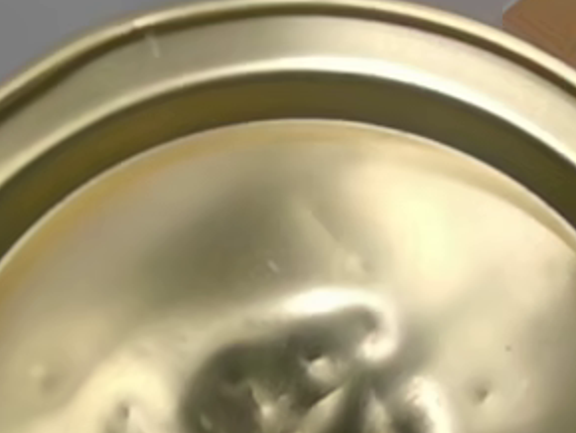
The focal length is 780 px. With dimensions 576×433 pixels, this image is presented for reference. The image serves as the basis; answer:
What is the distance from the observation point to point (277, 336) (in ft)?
0.460

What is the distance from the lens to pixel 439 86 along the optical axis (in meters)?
0.134

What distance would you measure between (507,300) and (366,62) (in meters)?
0.049

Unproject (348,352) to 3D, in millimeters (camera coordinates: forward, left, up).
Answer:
(139, -11, -25)

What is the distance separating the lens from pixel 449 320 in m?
0.138

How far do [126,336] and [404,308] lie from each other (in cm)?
5.0

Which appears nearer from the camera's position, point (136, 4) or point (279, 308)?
point (279, 308)

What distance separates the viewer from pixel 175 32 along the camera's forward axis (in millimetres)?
139

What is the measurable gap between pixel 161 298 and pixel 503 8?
1.267ft

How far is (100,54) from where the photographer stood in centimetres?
14.0

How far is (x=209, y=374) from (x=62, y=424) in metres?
0.028

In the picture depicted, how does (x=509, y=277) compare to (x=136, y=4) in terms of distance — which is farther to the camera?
(x=136, y=4)

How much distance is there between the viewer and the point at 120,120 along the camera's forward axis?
0.141 m

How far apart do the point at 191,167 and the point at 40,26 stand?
178 mm

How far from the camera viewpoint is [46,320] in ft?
0.474

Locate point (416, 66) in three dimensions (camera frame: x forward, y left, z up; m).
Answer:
(0.135, -0.022, 0.026)

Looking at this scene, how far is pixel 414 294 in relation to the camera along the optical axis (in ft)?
0.456

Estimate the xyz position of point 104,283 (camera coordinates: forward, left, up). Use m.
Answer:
(0.144, 0.033, -0.012)

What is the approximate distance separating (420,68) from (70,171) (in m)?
0.064

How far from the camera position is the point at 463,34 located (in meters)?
0.134

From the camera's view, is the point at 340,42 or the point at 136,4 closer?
the point at 340,42
